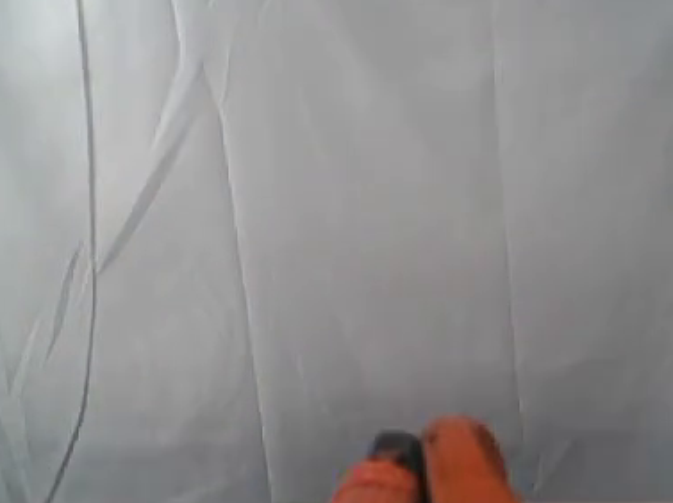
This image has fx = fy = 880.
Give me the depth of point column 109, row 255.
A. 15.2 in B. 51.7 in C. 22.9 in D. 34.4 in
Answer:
D
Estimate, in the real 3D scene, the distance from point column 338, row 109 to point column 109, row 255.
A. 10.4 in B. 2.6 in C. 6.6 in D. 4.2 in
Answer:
A
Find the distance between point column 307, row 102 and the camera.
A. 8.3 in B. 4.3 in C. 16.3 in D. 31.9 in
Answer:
D
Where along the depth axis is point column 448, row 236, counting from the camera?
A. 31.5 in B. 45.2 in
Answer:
A
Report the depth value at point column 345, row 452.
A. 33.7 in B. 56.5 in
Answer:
A
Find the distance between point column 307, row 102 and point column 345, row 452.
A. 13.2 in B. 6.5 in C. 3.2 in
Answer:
A
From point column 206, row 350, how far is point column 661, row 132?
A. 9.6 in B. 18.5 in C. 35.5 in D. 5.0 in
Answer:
B
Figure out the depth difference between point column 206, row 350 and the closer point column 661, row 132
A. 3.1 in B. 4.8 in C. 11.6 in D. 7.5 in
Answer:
B
